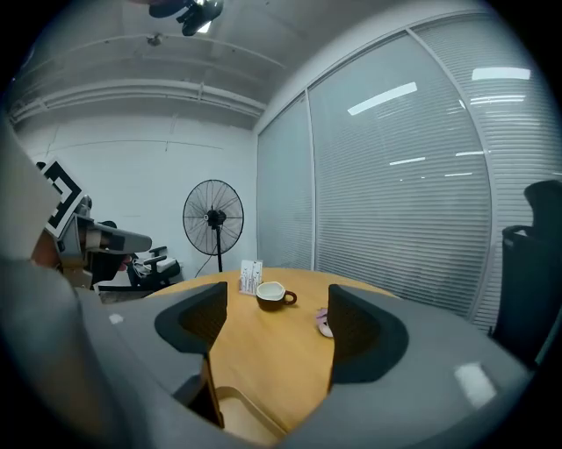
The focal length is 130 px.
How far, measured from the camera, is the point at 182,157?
1.448 metres

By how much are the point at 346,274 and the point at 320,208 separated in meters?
0.505

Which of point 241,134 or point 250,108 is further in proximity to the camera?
point 241,134

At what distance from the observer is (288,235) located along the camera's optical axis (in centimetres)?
129.9

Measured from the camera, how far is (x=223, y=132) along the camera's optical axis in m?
1.725

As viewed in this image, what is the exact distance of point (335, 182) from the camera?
862 mm

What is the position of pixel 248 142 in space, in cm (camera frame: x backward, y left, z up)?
(-192.4, 52.1, 128.5)

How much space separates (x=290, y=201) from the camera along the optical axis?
49.62 inches

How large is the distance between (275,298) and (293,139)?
4.316 ft

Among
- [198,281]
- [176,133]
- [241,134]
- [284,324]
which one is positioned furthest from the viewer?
[241,134]

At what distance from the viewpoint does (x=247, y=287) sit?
48.6cm

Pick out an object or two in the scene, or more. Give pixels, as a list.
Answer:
- container [239,418]

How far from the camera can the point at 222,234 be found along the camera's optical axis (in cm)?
130.9

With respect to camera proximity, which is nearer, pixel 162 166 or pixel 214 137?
pixel 162 166

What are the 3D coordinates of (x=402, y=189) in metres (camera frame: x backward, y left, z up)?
(-0.528, -0.616, 0.165)

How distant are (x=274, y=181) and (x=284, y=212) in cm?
40.4

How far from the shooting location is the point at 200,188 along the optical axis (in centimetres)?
120.3

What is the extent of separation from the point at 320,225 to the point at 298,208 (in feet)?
0.921
